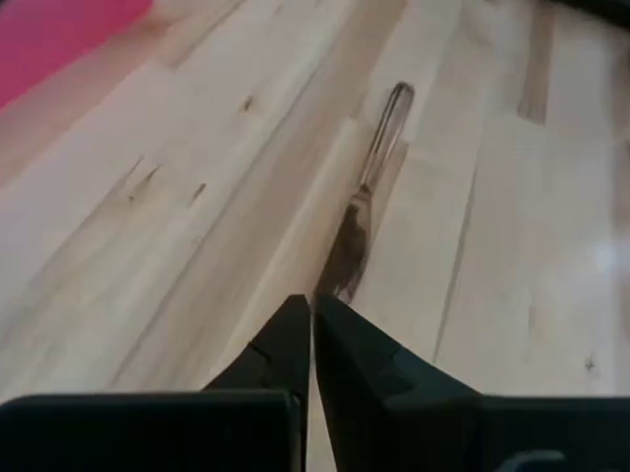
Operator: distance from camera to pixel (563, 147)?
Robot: 320mm
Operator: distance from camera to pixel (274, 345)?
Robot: 74mm
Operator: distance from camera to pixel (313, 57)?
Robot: 308mm
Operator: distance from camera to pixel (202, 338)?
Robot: 179mm
